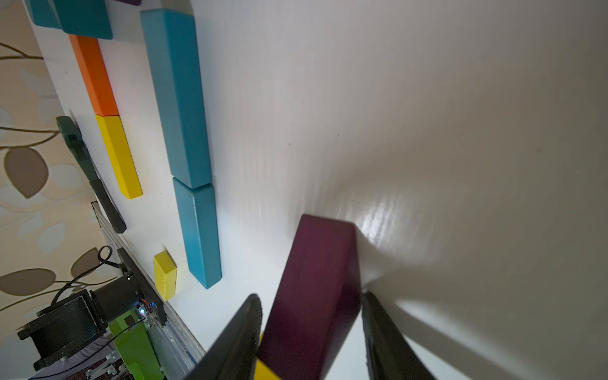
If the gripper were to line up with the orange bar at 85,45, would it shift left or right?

left

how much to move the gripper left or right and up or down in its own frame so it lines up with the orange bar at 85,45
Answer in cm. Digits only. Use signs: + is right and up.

-19.7, 10.7

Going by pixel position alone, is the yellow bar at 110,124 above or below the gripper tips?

above

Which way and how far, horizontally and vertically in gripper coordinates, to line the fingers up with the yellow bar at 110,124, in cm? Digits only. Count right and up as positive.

-20.1, 4.4

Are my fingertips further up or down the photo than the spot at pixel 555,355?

up

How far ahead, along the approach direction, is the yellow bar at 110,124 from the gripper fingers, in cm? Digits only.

15.3

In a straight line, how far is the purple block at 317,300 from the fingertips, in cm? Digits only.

1.6

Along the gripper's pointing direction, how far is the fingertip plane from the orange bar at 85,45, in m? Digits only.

0.153

